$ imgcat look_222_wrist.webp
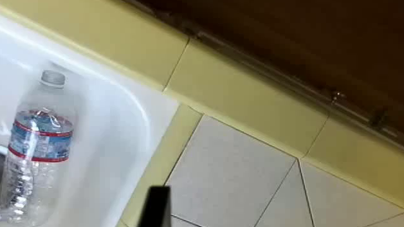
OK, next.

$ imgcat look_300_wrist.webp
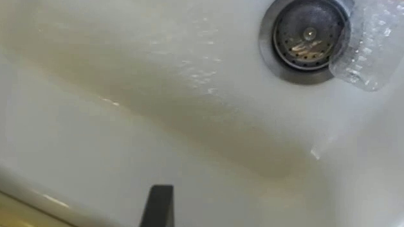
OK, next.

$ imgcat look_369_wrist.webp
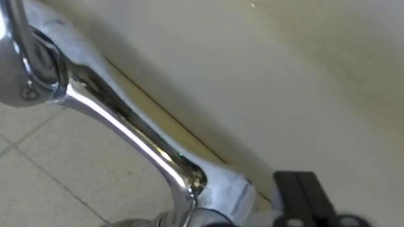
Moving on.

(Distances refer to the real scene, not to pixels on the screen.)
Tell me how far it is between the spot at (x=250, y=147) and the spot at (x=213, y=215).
Approximately 185 mm.

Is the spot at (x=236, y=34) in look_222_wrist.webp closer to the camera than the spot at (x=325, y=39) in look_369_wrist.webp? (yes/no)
No.

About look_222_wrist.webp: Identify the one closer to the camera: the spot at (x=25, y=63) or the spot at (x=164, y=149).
The spot at (x=164, y=149).

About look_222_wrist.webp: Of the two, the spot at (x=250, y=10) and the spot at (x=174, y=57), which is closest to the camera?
The spot at (x=174, y=57).

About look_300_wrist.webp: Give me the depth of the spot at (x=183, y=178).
Approximately 540 mm.

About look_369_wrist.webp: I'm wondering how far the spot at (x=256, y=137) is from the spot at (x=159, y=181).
Approximately 94 mm.

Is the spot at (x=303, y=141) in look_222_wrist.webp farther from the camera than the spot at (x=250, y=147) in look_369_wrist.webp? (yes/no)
Yes.

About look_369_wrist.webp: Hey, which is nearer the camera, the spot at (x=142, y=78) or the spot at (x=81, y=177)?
The spot at (x=81, y=177).

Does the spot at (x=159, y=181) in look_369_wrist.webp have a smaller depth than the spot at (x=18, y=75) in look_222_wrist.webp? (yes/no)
Yes.

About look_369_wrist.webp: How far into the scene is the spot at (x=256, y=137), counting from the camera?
Approximately 389 mm.

